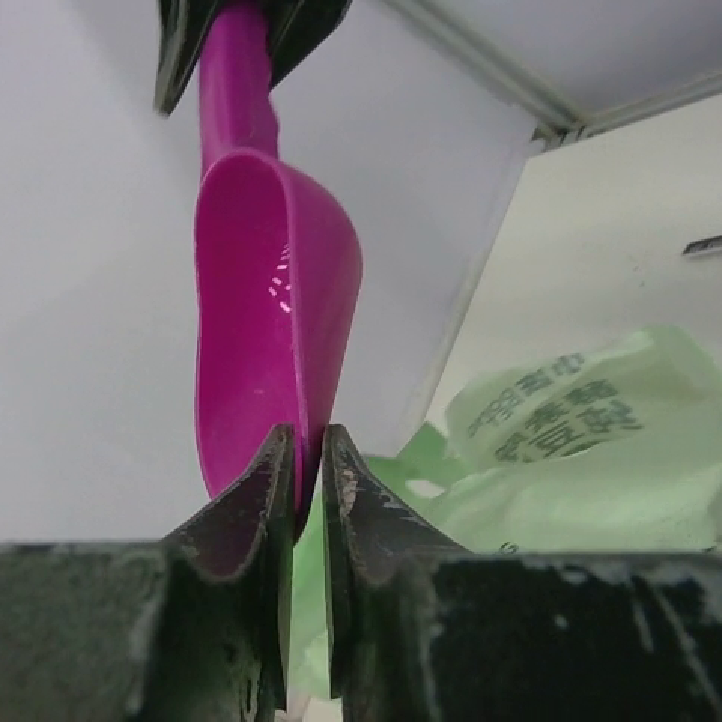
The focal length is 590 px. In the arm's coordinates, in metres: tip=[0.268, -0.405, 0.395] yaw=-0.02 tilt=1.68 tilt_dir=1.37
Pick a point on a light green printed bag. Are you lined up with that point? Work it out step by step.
Light green printed bag: at (614, 447)
Spot straight below the gripper: (308, 435)
Offset right in the image ≈ 0.015 m
Offset up in the image ≈ 0.047 m (measured in the arm's xy plane; from this camera angle, the point appears below the landing spot)
Image right, in the arm's axes = (cos(yaw), sin(yaw)) = (cos(-0.02), sin(-0.02)) = (1.000, -0.020)
Image up, in the arm's axes = (-sin(yaw), cos(yaw)) = (0.020, 1.000)
Move = offset right * image right + offset up * image up = 0.015 * (1.000, -0.020) + 0.047 * (0.020, 1.000) = (0.016, 0.047) m
Goal = tip + move = (0.268, -0.405) + (0.016, 0.047) = (0.284, -0.358) m
Length of the move = sqrt(0.016^2 + 0.047^2) = 0.050 m
Lined up (within 0.02 m)? 0.050 >= 0.02, so no
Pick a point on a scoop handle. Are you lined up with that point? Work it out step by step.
Scoop handle: at (236, 112)
Spot straight below the gripper: (308, 435)
Offset right in the image ≈ 0.028 m (measured in the arm's xy plane; from this camera angle, the point appears left of the landing spot)
Offset up in the image ≈ 0.110 m
Image right, in the arm's axes = (cos(yaw), sin(yaw)) = (cos(-0.02), sin(-0.02)) = (1.000, -0.020)
Image up, in the arm's axes = (-sin(yaw), cos(yaw)) = (0.020, 1.000)
Move = offset right * image right + offset up * image up = 0.028 * (1.000, -0.020) + 0.110 * (0.020, 1.000) = (0.030, 0.109) m
Goal = tip + move = (0.268, -0.405) + (0.030, 0.109) = (0.298, -0.296) m
Length of the move = sqrt(0.030^2 + 0.109^2) = 0.113 m
Lined up (within 0.02 m)? 0.113 >= 0.02, so no
